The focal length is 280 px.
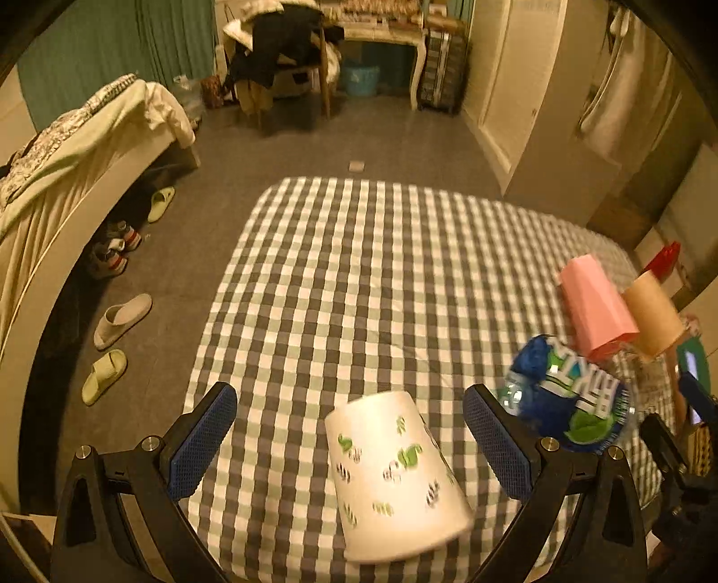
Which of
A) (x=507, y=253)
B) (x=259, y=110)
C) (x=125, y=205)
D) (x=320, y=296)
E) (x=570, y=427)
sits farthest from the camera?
(x=259, y=110)

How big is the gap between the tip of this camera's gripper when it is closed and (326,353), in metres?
0.063

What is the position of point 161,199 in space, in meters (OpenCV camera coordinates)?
(-0.917, -0.526, 1.044)

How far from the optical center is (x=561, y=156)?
0.817 meters

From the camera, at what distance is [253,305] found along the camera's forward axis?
0.683 feet

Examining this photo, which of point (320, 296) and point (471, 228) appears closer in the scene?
point (320, 296)

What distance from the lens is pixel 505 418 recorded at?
0.253ft

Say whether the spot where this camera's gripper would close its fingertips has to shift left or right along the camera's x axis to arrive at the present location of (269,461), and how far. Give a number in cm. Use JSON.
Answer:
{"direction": "left", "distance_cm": 5.1}

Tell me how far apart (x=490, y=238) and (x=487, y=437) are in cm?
23.4

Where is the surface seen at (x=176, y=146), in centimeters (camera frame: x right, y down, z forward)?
(-92.7, -85.9, 107.8)

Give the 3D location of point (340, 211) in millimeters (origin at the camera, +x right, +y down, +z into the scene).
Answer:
(-8, -96, 267)

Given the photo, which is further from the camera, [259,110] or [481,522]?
[259,110]

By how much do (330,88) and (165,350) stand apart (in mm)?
1722

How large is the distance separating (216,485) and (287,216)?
245mm

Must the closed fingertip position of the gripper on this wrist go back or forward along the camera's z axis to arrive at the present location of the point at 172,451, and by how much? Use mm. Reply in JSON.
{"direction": "back", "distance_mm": 70}

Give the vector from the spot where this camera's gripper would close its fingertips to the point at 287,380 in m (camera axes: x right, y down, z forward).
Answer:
(-0.042, 0.015, 0.050)

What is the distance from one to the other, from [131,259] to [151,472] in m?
1.233

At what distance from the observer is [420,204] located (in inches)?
10.97

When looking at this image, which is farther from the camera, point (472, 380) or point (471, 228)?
point (471, 228)

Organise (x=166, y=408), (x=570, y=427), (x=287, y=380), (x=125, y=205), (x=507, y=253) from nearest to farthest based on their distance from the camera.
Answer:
(x=570, y=427), (x=287, y=380), (x=507, y=253), (x=166, y=408), (x=125, y=205)

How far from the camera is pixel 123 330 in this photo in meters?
0.717

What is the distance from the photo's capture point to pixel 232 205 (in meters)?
1.044

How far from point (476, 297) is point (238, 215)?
40.47 inches

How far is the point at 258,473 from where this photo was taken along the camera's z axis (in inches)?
5.81

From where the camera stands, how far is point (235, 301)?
0.210 metres

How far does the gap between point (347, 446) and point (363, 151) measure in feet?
4.820

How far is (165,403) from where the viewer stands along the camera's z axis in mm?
636
